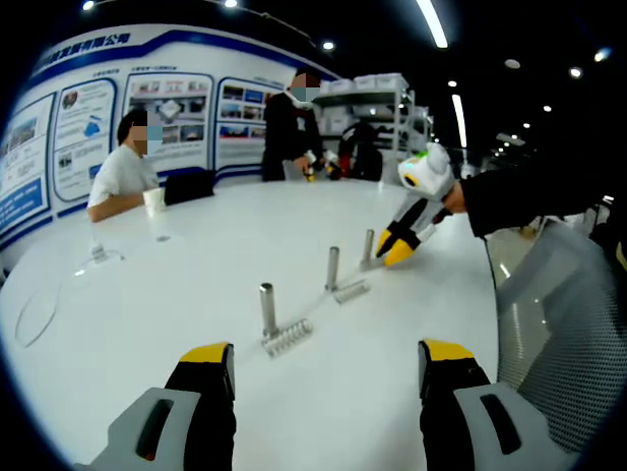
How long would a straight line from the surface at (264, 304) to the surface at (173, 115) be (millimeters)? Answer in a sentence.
Measured in 3D, the distance from the surface at (264, 304) to the surface at (173, 115) is 2220 millimeters.

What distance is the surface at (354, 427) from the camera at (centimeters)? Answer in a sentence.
Looking through the camera, the surface at (354, 427) is about 10.6 centimeters away.

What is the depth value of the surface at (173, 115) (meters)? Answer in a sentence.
From the viewpoint of this photo, the surface at (173, 115) is 1.500 meters away.

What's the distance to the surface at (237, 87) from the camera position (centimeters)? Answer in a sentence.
From the viewpoint of this photo, the surface at (237, 87) is 189.1 centimeters away.

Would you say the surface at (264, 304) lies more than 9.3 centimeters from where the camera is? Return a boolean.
True

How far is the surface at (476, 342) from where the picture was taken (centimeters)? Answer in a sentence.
The depth of the surface at (476, 342) is 17.1 centimeters.

